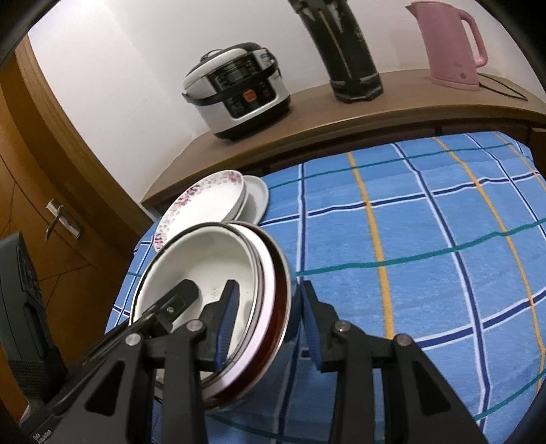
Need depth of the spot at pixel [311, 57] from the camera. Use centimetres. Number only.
47.5
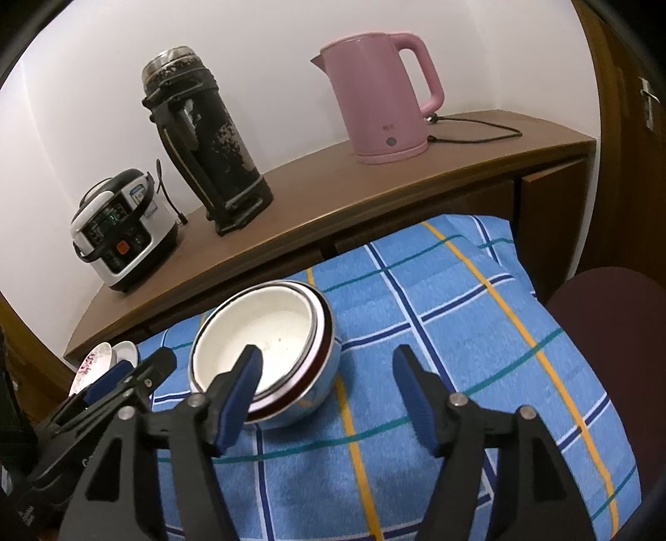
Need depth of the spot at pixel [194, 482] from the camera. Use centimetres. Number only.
4.3
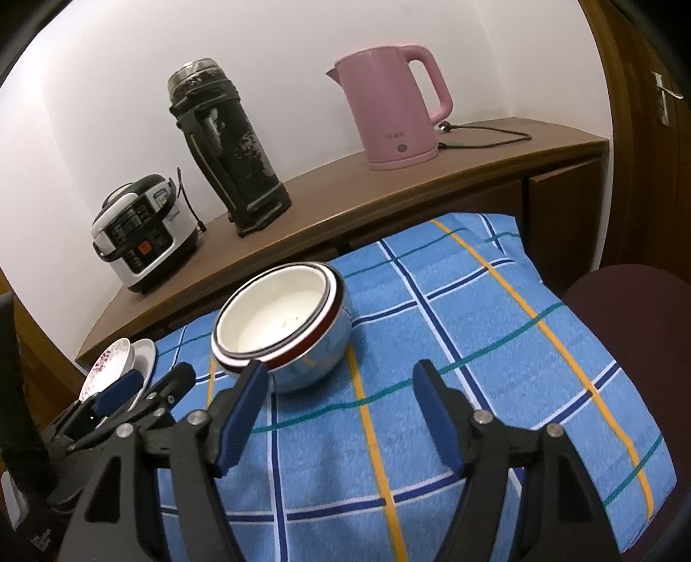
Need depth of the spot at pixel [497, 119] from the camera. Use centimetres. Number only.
63.2
